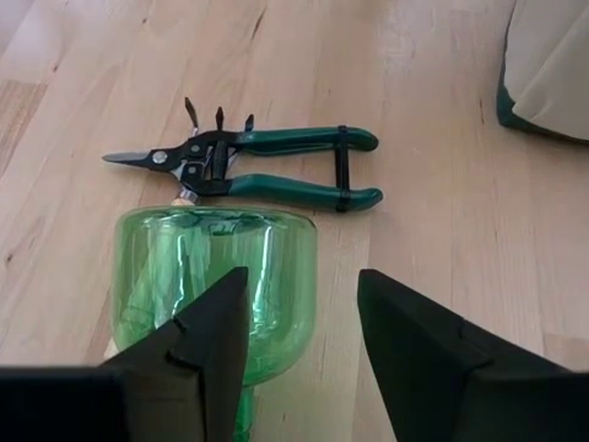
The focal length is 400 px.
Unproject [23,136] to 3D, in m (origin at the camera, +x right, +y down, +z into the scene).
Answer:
(-0.178, -0.055, 0.250)

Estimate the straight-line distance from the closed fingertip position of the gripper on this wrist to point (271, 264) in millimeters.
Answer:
29

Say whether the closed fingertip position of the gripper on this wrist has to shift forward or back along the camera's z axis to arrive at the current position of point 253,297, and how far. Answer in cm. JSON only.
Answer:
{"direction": "forward", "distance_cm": 2.0}

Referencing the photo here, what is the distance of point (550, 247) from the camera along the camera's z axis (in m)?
0.231

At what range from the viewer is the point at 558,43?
0.208 m

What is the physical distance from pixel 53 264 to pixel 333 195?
0.162 metres

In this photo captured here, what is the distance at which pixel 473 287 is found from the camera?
22.0 centimetres

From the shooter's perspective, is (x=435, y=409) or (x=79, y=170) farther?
(x=79, y=170)

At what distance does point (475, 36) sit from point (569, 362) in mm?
223

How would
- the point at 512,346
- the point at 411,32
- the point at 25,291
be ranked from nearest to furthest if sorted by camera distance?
the point at 512,346
the point at 25,291
the point at 411,32

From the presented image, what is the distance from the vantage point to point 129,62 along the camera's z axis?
0.278m

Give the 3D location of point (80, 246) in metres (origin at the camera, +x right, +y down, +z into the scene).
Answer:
(-0.123, 0.014, 0.222)

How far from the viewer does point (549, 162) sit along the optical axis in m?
0.253

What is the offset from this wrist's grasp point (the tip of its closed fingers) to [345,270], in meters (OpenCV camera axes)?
(0.023, 0.009, 0.112)

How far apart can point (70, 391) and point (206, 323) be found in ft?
0.131

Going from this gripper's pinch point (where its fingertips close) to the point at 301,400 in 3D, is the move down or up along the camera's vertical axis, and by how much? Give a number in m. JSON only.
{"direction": "down", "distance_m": 0.069}

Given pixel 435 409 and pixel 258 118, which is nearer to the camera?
pixel 435 409

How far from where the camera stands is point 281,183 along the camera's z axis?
0.227m

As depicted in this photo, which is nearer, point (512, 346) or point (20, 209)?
point (512, 346)

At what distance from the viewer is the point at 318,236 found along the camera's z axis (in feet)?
0.750

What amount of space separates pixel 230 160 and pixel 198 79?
73 millimetres

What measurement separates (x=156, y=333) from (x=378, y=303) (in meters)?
0.049

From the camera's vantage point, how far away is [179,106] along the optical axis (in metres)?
0.263

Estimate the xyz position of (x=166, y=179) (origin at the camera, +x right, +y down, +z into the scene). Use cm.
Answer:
(-7.9, -2.5, 24.1)

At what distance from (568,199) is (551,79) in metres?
0.071

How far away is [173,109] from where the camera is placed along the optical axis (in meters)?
0.262

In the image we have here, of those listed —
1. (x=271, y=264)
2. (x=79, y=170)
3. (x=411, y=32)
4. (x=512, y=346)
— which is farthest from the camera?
(x=411, y=32)
